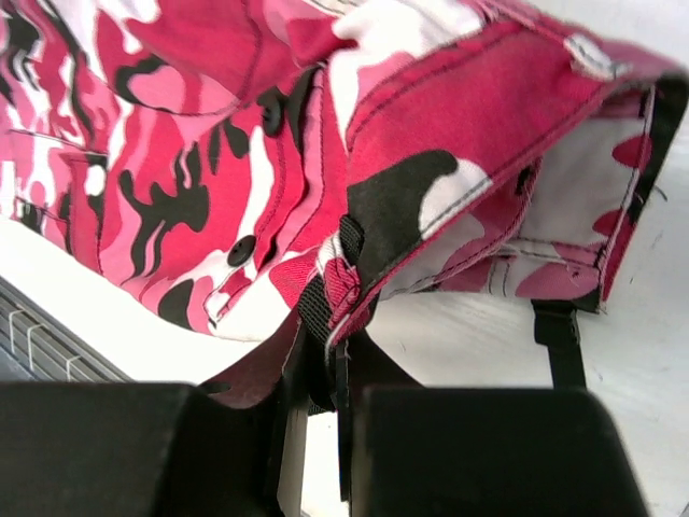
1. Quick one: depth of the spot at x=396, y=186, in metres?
0.102 metres.
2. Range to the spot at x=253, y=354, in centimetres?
9.4 centimetres.
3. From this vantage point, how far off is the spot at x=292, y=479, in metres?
0.098 metres.
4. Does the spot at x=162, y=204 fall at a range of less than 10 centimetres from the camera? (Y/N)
N.
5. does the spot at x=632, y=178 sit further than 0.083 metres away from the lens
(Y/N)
Y.
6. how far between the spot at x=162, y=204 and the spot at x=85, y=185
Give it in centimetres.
9.8 centimetres.
